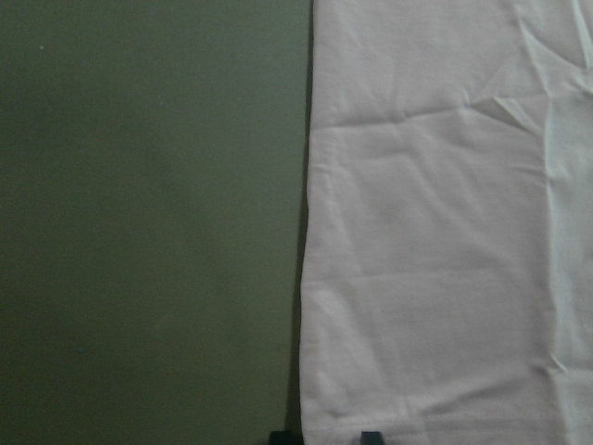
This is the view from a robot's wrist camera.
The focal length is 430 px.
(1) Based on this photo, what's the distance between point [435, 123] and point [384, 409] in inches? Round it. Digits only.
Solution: 5
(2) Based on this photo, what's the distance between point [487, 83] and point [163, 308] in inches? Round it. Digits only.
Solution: 6
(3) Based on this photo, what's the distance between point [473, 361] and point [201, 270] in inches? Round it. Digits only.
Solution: 4
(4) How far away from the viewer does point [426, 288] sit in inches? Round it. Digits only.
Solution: 7
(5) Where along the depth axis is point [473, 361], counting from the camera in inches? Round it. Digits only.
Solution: 7
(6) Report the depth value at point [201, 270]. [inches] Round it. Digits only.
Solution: 6
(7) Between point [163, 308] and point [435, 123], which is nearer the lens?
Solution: point [163, 308]
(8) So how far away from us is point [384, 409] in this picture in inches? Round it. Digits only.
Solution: 6
